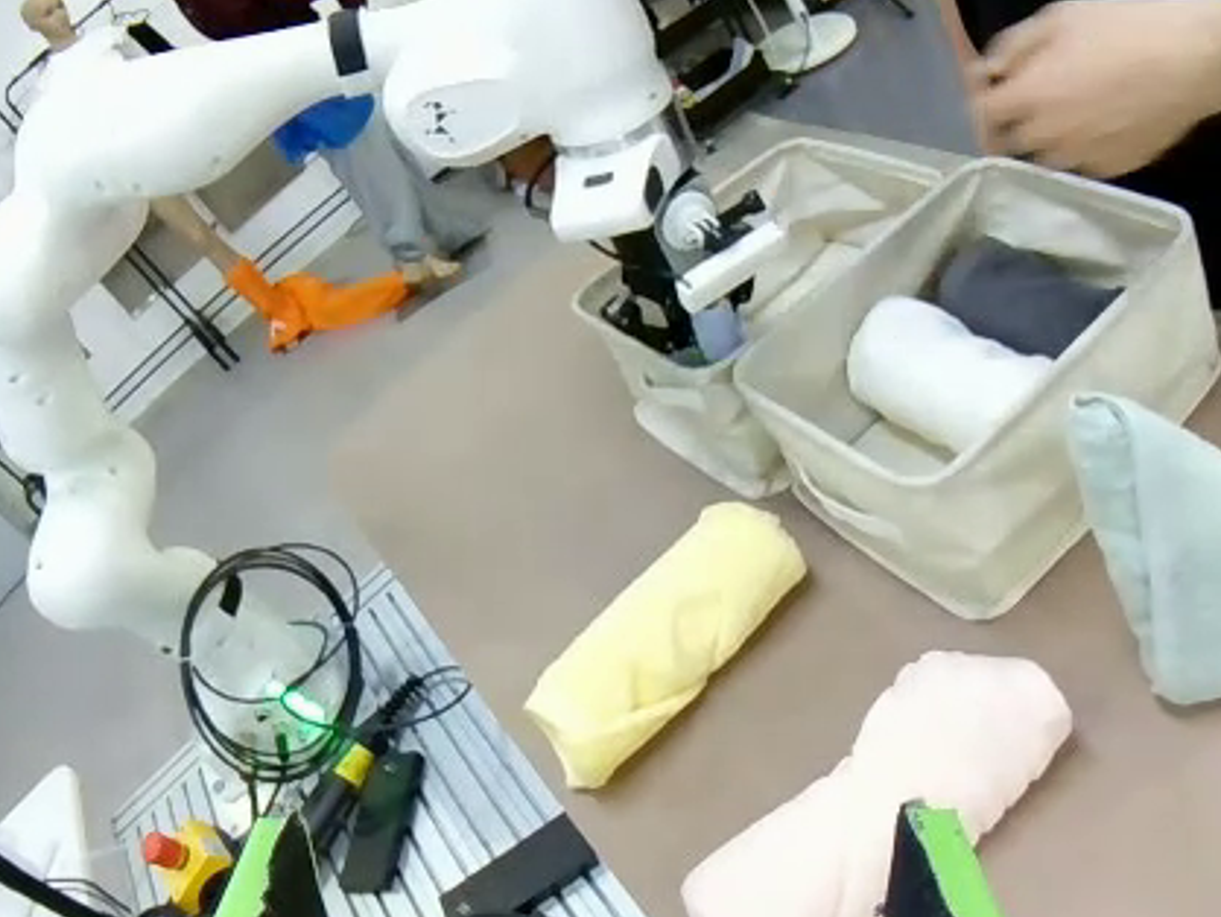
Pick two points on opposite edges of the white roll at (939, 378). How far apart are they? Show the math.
True span: about 8.2 cm
Endpoints: (914, 431), (963, 329)
Apparent span = sqrt((963 - 914)^2 + (431 - 329)^2) = 113 px
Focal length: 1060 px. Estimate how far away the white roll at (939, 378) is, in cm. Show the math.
Depth = focal length * true span / apparent span = 1060 * 8.2 / 113 = 76.9 cm
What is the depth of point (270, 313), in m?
3.87
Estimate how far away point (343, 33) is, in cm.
62.7
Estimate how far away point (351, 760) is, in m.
1.06
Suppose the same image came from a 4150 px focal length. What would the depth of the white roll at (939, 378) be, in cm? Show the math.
Depth = focal length * true span / apparent span = 4150 * 8.2 / 113 = 301.2 cm
